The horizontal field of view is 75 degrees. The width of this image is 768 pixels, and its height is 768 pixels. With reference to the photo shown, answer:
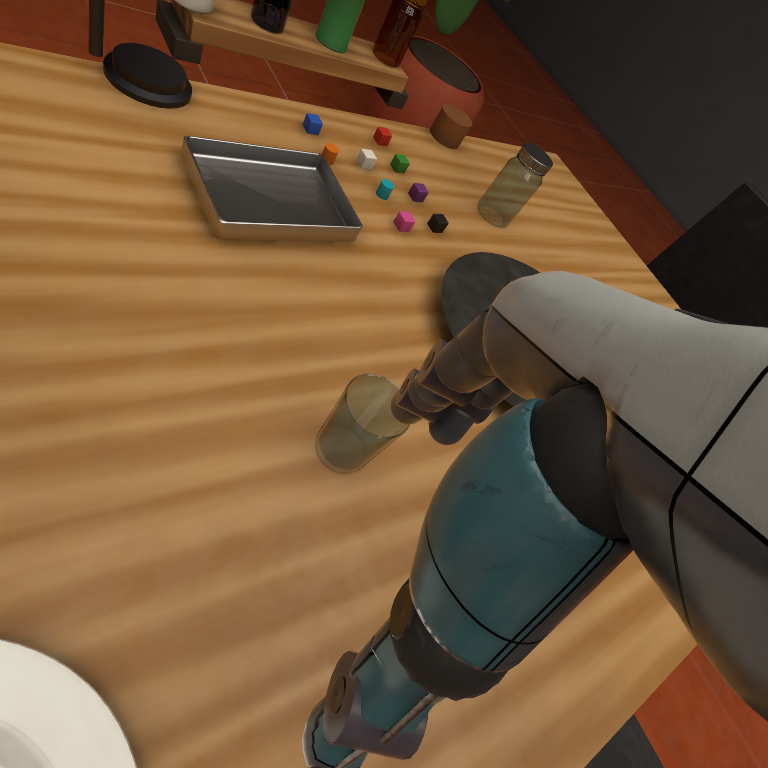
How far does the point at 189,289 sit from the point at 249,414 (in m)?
0.157

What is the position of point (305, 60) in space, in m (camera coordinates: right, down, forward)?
(-0.130, -0.534, 0.830)

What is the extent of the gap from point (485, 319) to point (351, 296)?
0.487 m

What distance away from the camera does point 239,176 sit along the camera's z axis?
66.0 cm

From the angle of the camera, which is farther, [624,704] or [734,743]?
[734,743]

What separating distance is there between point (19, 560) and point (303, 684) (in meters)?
0.220

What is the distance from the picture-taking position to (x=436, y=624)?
0.357ft

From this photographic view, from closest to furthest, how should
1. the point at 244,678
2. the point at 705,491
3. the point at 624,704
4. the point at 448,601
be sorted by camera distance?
the point at 705,491 < the point at 448,601 < the point at 244,678 < the point at 624,704

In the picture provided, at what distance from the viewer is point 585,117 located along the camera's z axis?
4.307 metres

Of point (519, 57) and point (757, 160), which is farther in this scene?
point (519, 57)

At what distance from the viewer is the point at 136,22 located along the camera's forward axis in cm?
205.9

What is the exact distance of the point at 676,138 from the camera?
380.3cm

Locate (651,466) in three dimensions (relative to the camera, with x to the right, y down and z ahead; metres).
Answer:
(0.041, 0.013, 0.076)

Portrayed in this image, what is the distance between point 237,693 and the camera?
35.9 cm

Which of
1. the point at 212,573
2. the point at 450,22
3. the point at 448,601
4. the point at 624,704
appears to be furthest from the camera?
the point at 450,22

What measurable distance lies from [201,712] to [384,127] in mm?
917

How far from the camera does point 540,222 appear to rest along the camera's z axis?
100.9cm

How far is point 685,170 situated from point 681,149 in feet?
0.528

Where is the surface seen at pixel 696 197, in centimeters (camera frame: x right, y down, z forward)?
(233.5, -139.4, 375.8)

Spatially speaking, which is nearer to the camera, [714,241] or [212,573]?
[212,573]

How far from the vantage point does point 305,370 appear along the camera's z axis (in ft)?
1.779

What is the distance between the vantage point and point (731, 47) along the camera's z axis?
345.3 cm

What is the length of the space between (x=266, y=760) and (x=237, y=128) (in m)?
0.741
